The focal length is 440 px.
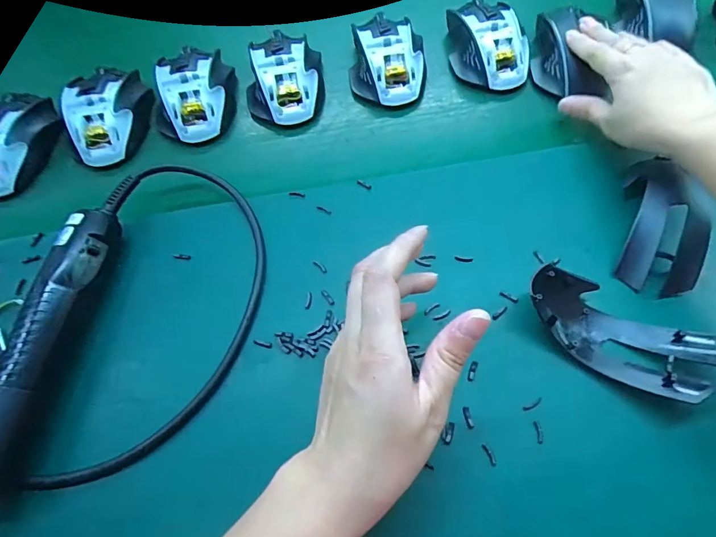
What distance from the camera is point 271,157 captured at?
39.7cm

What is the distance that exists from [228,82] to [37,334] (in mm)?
289

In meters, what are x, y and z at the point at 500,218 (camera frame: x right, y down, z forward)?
(0.115, -0.040, 0.355)

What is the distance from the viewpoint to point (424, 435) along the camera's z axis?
0.675 feet

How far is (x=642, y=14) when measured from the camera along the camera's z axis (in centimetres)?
41.9

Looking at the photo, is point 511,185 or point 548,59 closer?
point 511,185

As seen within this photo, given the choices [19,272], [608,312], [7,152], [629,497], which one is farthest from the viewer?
[7,152]

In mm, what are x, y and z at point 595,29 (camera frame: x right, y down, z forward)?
(208, -209, 386)

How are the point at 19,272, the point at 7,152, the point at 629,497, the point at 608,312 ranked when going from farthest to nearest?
the point at 7,152 → the point at 19,272 → the point at 608,312 → the point at 629,497

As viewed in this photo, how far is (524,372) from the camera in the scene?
0.299m

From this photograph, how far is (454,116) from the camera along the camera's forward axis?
0.415m

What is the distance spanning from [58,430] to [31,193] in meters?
0.238

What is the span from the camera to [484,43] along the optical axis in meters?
0.414

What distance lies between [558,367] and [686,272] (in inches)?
4.58

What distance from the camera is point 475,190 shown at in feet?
1.202

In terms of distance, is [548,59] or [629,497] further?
[548,59]

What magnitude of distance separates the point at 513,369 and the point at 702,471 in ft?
0.397

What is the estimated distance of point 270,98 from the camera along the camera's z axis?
1.352 feet

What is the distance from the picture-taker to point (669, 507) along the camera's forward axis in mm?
261

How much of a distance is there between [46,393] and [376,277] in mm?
248

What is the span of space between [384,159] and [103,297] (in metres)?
0.254

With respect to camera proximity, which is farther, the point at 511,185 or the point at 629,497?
the point at 511,185

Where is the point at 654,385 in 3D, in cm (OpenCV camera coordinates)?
(18.5, 7.3, 27.6)
